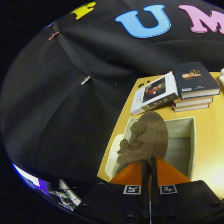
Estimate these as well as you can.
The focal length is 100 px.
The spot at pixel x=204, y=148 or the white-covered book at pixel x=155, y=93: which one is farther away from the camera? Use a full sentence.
Between the spot at pixel x=204, y=148 and the white-covered book at pixel x=155, y=93, the more distant from the lens is the white-covered book at pixel x=155, y=93.
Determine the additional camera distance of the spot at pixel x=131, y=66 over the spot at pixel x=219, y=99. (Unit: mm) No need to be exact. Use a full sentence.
Along the optical axis, the spot at pixel x=131, y=66 is offset behind the spot at pixel x=219, y=99 by 469 millimetres.
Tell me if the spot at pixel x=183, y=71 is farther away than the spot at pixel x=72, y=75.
no
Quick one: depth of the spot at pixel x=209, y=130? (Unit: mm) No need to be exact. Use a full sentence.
The image puts the spot at pixel x=209, y=130 at a depth of 258 millimetres.
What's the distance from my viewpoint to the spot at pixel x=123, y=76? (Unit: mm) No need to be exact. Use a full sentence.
The estimated depth of the spot at pixel x=123, y=76 from the camera is 877 millimetres.
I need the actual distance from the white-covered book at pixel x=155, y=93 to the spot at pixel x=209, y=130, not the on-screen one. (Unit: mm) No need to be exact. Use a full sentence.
A straight line from the white-covered book at pixel x=155, y=93 to the spot at pixel x=209, y=130 would be 305 millimetres long.
